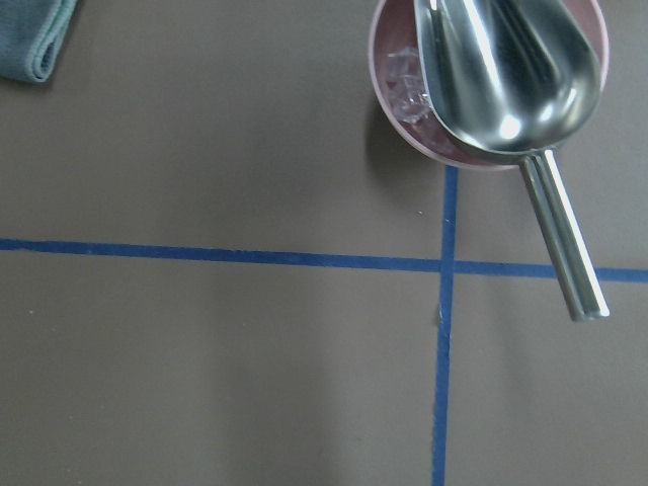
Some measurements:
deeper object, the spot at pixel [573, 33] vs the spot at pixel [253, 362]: spot at pixel [253, 362]
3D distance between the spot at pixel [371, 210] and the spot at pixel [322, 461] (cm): 20.0
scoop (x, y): [506, 72]
